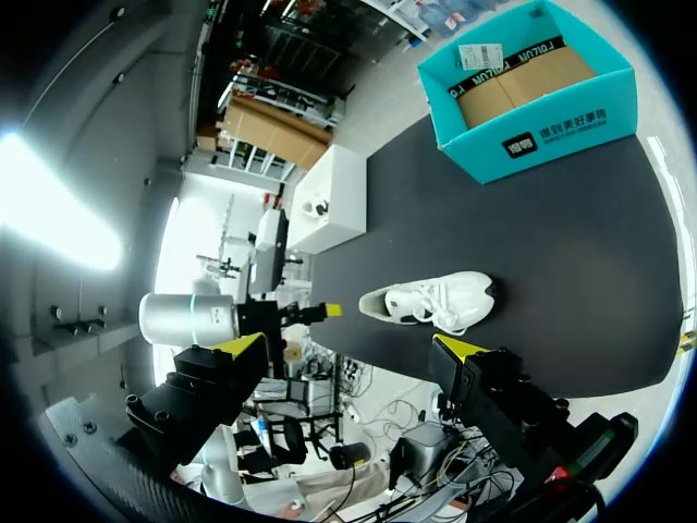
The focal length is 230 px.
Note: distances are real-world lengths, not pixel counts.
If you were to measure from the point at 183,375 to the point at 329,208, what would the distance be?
0.637 meters

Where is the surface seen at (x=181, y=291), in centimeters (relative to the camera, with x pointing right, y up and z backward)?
(-332.7, -67.9, -362.8)

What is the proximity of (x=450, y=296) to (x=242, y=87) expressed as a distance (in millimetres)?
3619

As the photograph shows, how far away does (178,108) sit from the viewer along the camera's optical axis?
262.4cm

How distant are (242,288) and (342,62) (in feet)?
15.851

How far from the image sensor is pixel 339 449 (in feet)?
4.640

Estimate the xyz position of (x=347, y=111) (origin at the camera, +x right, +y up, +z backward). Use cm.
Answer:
(-3.5, 219.9, -300.3)

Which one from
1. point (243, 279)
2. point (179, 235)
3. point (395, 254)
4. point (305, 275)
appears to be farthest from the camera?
point (179, 235)

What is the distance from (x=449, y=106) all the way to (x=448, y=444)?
1.357 metres

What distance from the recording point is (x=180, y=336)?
0.298m

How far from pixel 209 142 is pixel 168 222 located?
74.05 inches

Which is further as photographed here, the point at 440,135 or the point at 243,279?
the point at 243,279

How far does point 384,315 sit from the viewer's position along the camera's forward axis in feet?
1.634

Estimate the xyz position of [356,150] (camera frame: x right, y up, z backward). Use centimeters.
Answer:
(7.7, 127.9, -258.3)

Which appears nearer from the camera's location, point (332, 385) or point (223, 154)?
point (332, 385)

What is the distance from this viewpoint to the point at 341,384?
1.958 m

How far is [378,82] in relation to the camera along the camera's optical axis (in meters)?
2.417

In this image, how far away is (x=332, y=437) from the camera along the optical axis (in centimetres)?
184.7

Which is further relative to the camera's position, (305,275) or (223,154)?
(223,154)

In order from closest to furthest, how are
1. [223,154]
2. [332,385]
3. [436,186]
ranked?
[436,186], [332,385], [223,154]

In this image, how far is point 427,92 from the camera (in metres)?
0.361

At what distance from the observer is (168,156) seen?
349.6cm

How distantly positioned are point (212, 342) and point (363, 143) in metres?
2.635
